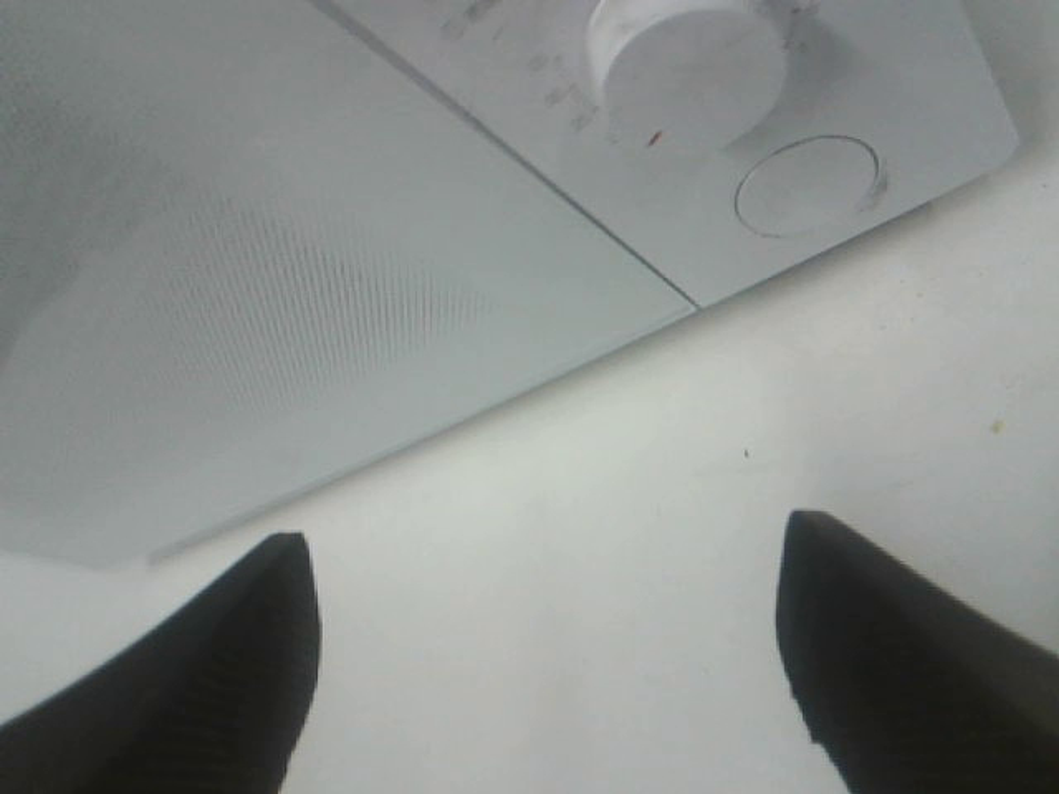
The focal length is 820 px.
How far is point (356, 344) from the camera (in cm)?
25.5
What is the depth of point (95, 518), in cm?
35.5
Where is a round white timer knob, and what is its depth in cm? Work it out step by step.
Location: (689, 73)
Edge pixels: (591, 75), (785, 75)
Span in the image = 785 - 591 = 194 px
Actual span ~ 3.7 cm
Depth = focal length * actual span / span in the image = 820 * 3.7 / 194 = 15.6 cm
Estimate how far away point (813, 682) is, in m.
0.105
